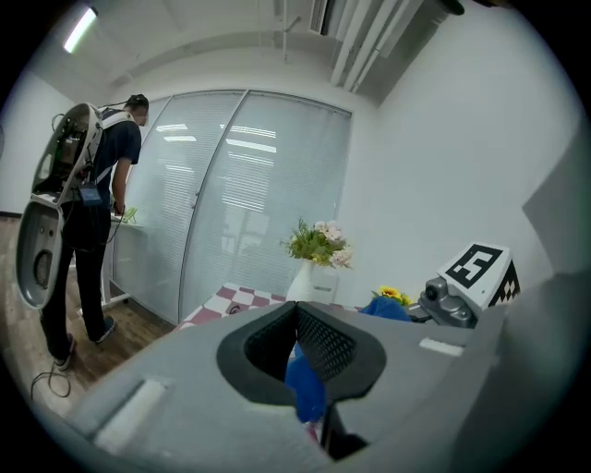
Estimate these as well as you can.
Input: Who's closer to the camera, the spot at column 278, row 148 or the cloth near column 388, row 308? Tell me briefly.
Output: The cloth near column 388, row 308 is in front.
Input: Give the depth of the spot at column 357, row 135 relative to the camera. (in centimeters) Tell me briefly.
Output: Its depth is about 102.8 cm.
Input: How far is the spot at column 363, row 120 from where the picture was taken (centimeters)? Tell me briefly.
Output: Roughly 103.8 cm from the viewpoint.
